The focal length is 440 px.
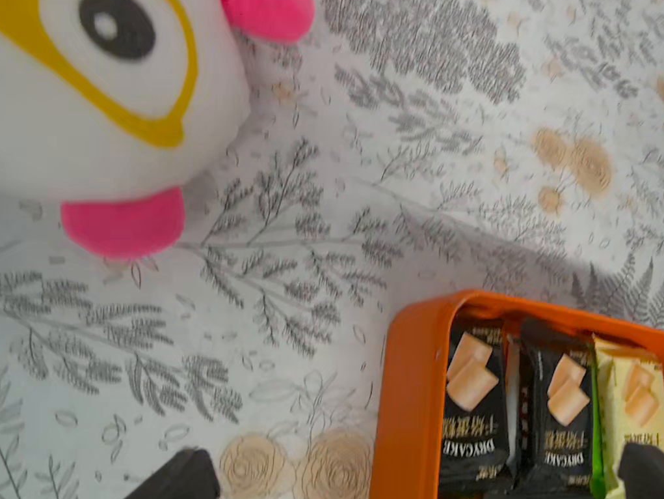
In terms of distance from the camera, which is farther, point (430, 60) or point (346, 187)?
point (430, 60)

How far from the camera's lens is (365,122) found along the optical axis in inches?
10.13

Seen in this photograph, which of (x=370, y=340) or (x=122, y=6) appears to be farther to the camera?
(x=370, y=340)

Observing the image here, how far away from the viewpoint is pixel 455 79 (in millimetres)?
283

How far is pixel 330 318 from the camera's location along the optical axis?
230 millimetres

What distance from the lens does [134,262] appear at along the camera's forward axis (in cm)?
21.1

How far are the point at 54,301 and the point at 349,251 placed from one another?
0.128m

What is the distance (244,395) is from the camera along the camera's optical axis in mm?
213

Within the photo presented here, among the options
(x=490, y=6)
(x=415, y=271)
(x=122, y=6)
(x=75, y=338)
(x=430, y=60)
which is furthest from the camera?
(x=490, y=6)

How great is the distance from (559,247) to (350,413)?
174 mm

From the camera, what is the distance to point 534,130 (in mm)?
294

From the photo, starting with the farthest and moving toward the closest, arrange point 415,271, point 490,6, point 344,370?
point 490,6 > point 415,271 > point 344,370

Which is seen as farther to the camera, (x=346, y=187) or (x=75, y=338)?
(x=346, y=187)

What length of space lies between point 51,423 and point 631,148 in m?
0.400

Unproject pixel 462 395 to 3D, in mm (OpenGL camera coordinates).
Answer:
(65, -66, -210)

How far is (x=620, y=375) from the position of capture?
0.236 m

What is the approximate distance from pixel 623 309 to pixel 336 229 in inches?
8.56

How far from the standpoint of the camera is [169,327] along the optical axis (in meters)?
0.210

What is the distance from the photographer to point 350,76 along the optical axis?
26.1cm

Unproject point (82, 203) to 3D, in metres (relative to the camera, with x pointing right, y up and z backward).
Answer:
(-0.087, 0.016, -0.174)

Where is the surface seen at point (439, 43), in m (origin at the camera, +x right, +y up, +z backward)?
(0.075, 0.133, -0.285)

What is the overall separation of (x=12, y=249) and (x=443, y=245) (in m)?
0.201

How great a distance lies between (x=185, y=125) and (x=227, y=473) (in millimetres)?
138
